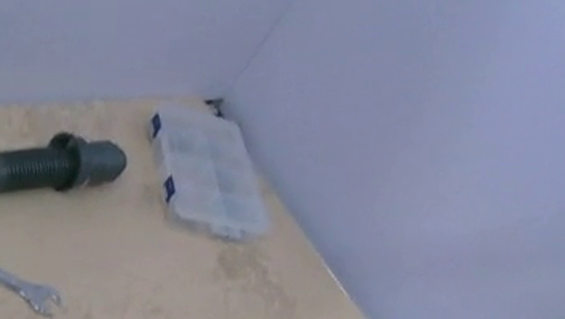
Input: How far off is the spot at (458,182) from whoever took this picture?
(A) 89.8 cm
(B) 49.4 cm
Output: (A)
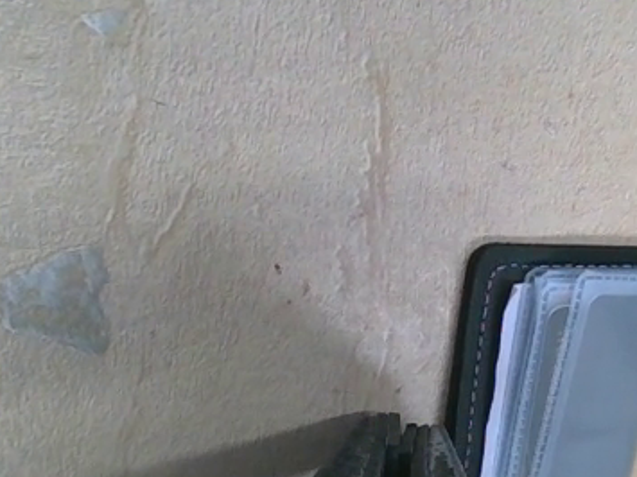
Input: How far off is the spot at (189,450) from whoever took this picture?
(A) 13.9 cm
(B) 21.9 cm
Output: (A)
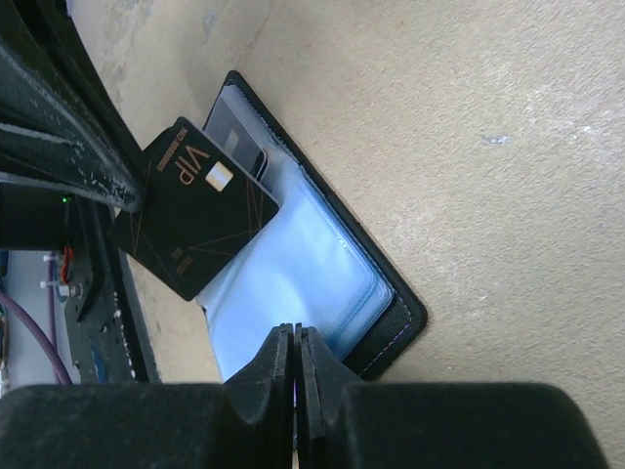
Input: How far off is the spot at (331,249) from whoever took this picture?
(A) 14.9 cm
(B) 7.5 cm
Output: (A)
